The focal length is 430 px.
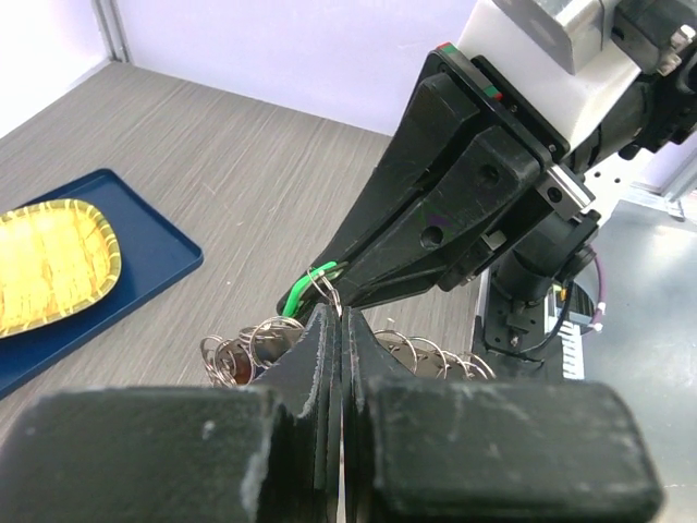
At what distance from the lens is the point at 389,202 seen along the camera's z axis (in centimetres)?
17.1

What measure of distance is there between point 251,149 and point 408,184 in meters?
0.541

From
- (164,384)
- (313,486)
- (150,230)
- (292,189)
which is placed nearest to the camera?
(313,486)

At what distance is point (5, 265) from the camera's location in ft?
1.522

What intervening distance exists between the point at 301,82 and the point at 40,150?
1.354 feet

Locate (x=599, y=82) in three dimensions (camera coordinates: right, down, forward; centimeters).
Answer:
(7.4, -5.4, 12.5)

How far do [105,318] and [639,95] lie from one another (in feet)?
1.607

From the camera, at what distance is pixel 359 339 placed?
0.109 metres

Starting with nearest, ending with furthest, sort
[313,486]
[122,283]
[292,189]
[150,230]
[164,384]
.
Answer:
[313,486] → [164,384] → [122,283] → [150,230] → [292,189]

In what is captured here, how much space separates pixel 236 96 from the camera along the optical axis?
0.744m

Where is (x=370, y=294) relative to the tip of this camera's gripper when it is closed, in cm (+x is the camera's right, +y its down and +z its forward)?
(1.3, -0.4, 5.1)

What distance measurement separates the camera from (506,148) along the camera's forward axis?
13.9 cm

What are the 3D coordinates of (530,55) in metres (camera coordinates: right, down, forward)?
(0.058, -0.067, 0.136)

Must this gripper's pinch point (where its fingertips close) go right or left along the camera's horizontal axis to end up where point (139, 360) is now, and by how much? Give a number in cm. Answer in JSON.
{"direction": "left", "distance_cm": 20.9}

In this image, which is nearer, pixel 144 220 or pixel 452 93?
pixel 452 93

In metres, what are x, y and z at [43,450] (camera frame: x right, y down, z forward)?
(-0.023, 0.014, 0.031)

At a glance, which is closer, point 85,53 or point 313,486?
point 313,486

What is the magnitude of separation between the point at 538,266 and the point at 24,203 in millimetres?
626

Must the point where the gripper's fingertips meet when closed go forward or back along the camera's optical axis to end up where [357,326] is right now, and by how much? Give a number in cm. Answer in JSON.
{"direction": "back", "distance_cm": 2.9}

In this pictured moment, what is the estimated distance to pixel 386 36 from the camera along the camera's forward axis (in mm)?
653

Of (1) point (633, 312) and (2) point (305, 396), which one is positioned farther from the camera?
(1) point (633, 312)

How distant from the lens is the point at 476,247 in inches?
7.23

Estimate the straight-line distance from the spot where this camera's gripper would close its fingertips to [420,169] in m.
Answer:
0.063

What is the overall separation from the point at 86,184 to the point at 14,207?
0.086 metres

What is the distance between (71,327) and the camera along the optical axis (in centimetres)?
43.9

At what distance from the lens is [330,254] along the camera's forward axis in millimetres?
183

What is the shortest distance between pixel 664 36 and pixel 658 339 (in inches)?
20.89
